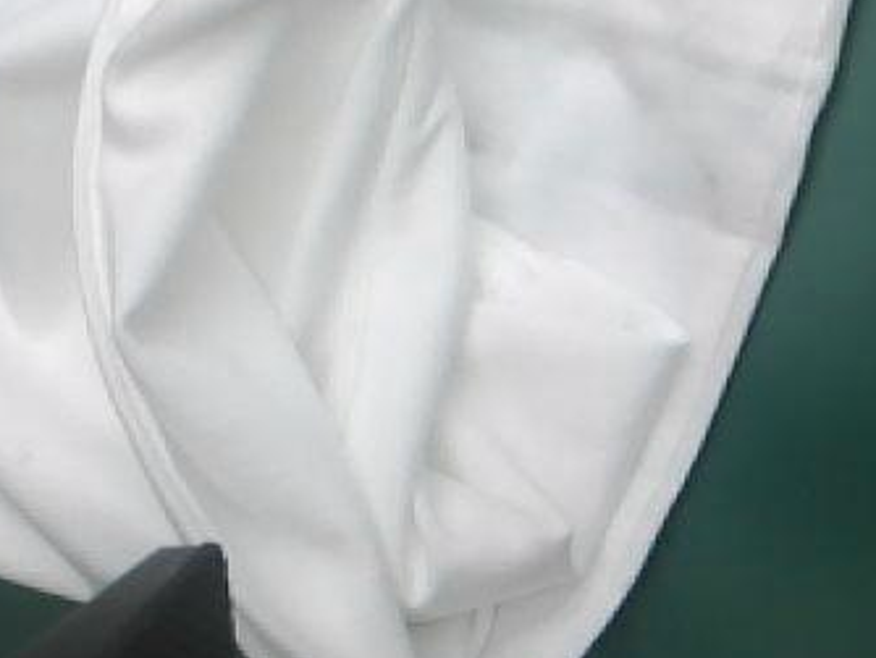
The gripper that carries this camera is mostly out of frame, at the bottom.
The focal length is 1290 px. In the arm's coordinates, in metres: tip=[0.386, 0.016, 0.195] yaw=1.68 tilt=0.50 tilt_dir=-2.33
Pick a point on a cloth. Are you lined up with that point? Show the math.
Cloth: pixel (276, 184)
Spot straight below the gripper: (783, 489)
Gap right in the picture ≈ -0.106 m
Gap up in the picture ≈ 0.056 m
Picture right, in the arm's axes = (cos(yaw), sin(yaw)) = (cos(1.68), sin(1.68)) = (-0.109, 0.994)
Picture up, in the arm's axes = (-sin(yaw), cos(yaw)) = (-0.994, -0.109)
Move = gap right × picture right + gap up × picture up = -0.106 × (-0.109, 0.994) + 0.056 × (-0.994, -0.109) = (-0.044, -0.111) m
Goal = tip + move = (0.386, 0.016) + (-0.044, -0.111) = (0.342, -0.095) m
Distance to move = √((-0.044)² + (-0.111)²) = 0.119 m
Lined up (within 0.02 m)? 0.119 ≥ 0.02, so no
